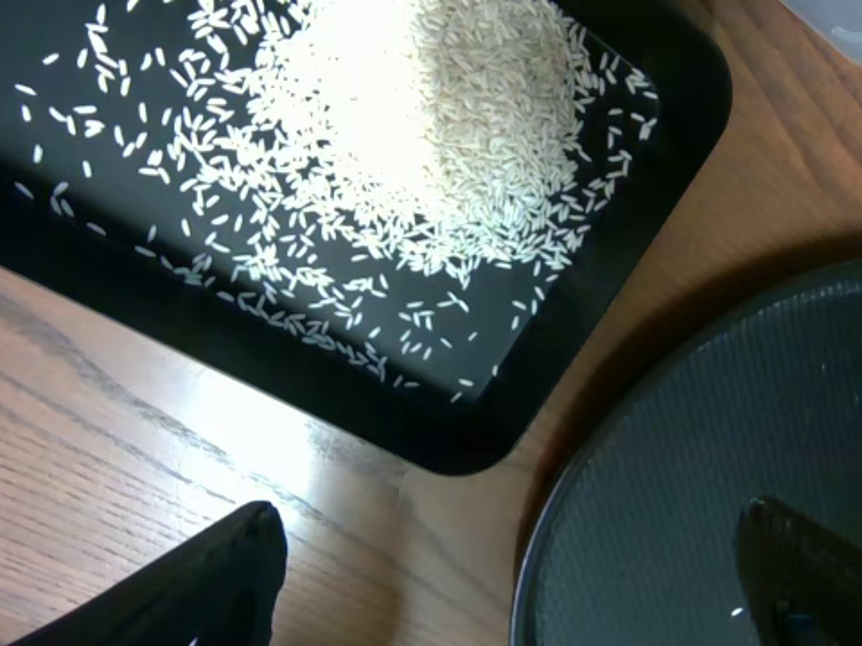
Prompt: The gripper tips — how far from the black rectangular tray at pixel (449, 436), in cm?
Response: 15.7 centimetres

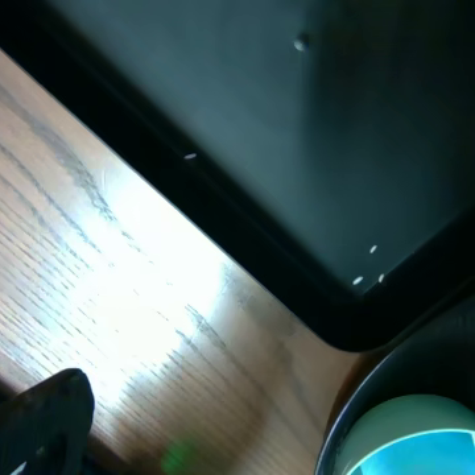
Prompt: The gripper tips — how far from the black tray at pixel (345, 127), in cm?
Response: 16.5 centimetres

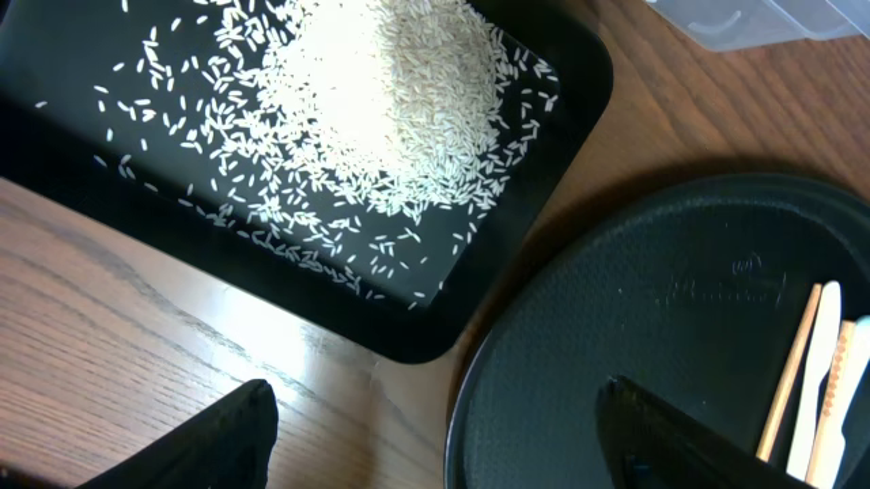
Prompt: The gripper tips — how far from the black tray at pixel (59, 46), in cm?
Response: 24.7 centimetres

